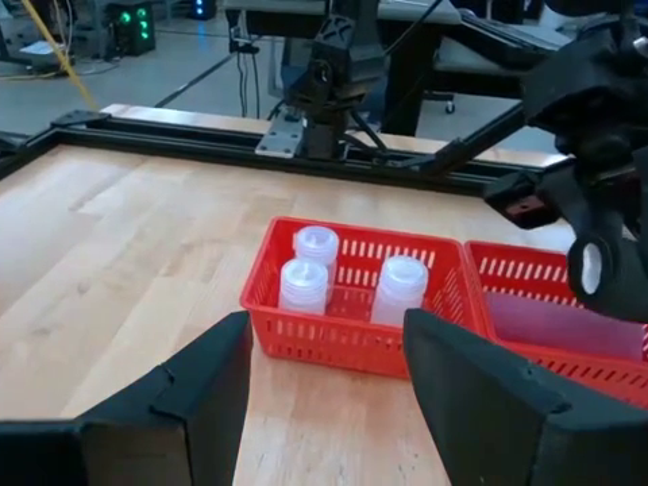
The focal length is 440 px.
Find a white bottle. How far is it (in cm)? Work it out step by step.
Position in the image: (402, 282)
Edges: (378, 286), (423, 297)
Apparent span = sqrt((423 - 378)^2 + (297 - 286)^2) = 46 px
Real span ≈ 3.1 cm
Distance = focal length * real span / apparent span = 440 * 3.1 / 46 = 29.7 cm
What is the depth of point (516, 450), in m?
0.063
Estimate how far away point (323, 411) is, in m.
0.281
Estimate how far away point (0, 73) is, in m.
3.610
